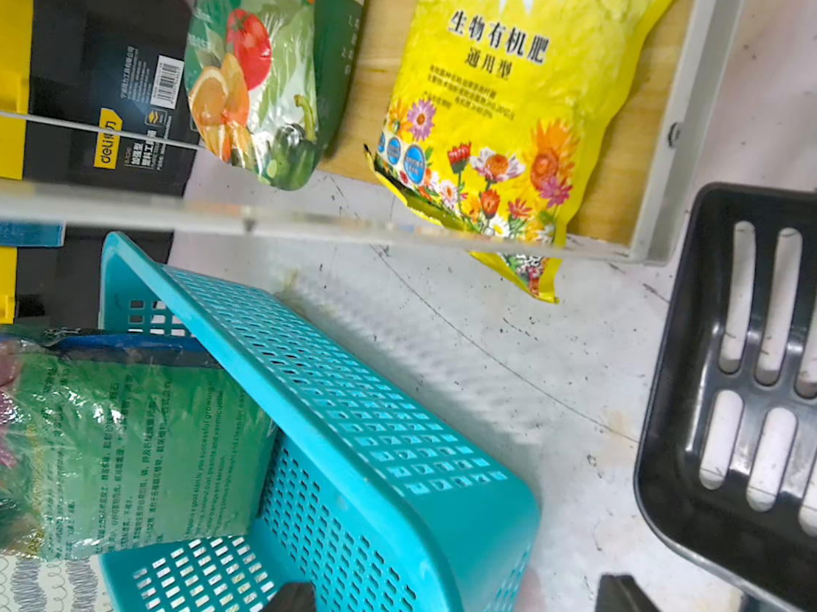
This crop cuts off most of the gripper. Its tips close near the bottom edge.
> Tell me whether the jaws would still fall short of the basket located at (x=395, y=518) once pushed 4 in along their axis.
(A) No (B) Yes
A
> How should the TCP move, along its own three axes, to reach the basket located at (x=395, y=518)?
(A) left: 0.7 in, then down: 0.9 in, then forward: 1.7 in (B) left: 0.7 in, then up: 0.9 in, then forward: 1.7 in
A
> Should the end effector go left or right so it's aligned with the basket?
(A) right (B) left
B
